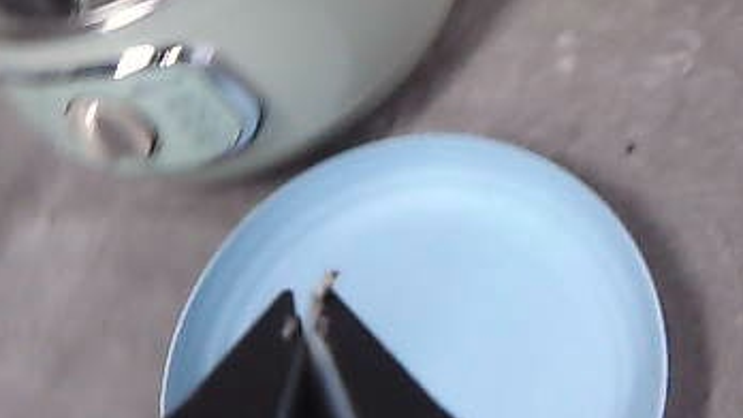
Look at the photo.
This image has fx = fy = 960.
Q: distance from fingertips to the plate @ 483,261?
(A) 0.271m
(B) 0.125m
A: A
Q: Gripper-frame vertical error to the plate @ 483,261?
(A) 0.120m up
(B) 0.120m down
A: B
